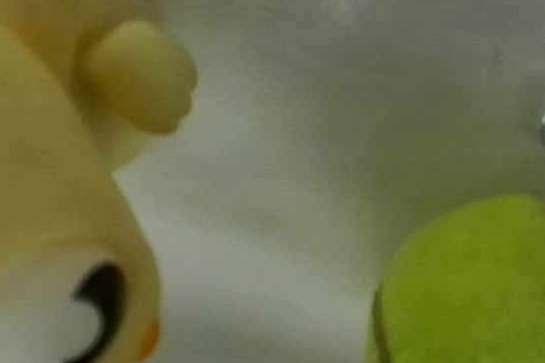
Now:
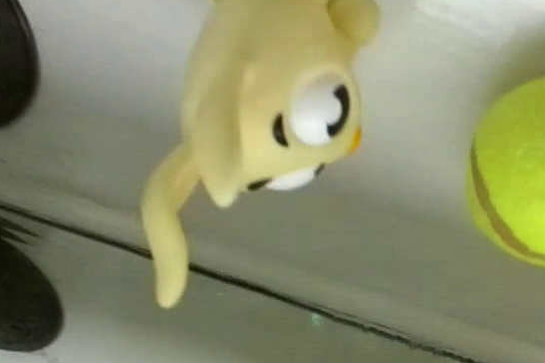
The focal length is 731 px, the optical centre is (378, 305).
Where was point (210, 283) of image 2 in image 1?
out of view
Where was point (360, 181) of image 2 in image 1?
[182, 307]
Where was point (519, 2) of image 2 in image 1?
[440, 49]
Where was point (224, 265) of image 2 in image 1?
out of view
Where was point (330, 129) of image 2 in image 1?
out of view
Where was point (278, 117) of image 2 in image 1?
out of view
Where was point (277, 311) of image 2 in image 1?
out of view
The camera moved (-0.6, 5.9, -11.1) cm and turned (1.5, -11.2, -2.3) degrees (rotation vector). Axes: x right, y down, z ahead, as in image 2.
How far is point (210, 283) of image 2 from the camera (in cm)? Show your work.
Same point in image 1: out of view, so can't triangulate
Depth by eye: about 37.6 cm
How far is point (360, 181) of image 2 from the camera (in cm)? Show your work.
Same point in image 1: (182, 307)
Lens distortion: small
Corrected for the turn = (182, 307) rotated by (-1.5, 11.2, 2.3) degrees = (329, 321)
Parallax in y = 321 - 181 = 140 px
Pixels from centre = 321 - 305 = 16 px
Depth = (focal length * move down - pixels from centre * move ahead) / parallax = (731 * 5.9 - 16 * (-11.1)) / 140 = (4312.9 - (-177.6)) / 140 = 4490.5 / 140 = 32.1 cm
